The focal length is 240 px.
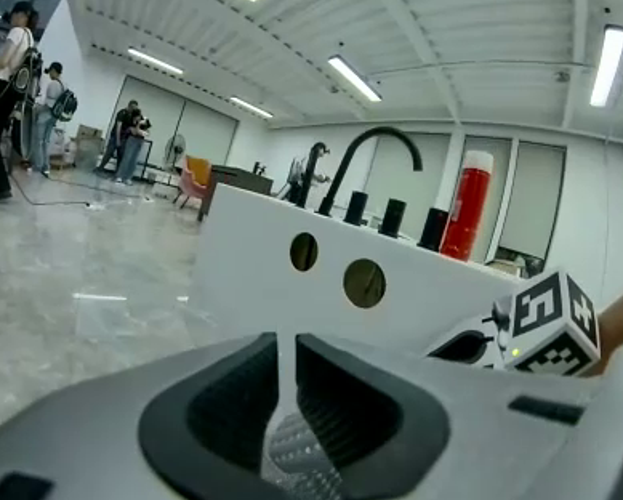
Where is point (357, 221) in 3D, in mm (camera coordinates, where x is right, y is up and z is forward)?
(114, 67, 584)

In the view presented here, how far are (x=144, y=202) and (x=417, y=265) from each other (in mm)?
3419

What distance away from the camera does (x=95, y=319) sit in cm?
64.1

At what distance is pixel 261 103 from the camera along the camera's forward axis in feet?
15.912

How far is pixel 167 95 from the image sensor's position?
4.146 metres

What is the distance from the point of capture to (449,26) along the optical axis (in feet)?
5.810

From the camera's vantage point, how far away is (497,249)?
3354mm

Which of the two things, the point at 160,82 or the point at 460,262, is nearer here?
the point at 460,262

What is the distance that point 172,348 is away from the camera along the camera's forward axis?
27.99 inches

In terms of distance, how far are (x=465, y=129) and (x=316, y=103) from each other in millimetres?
3067

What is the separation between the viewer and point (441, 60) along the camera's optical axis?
7.770 feet

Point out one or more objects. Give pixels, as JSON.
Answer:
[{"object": "mat", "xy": [298, 452]}]

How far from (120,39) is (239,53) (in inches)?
100.32

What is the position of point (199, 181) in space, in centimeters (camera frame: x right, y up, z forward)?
(-183.2, 109.5, 356.1)

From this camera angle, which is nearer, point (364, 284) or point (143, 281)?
point (364, 284)

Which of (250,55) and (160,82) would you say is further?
(160,82)

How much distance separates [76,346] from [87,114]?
6.014 meters

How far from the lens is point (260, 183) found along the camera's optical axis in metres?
2.524
